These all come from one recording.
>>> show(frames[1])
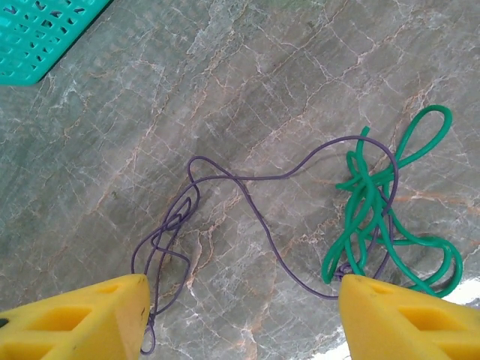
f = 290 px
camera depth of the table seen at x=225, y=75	8.0 inches
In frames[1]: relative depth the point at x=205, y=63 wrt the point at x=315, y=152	1.1 inches
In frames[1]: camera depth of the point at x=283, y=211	7.3 inches
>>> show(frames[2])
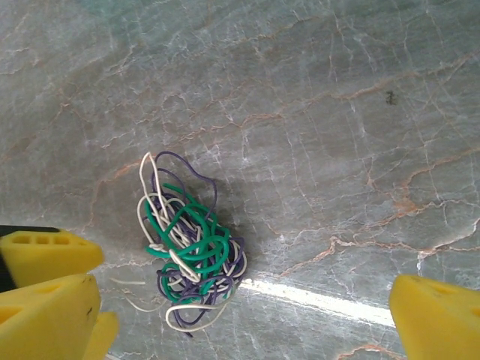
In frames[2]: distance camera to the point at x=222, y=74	8.4 inches
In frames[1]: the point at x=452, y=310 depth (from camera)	2.7 inches
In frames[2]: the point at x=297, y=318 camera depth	7.7 inches
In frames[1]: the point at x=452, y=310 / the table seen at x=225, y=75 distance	7.1 inches
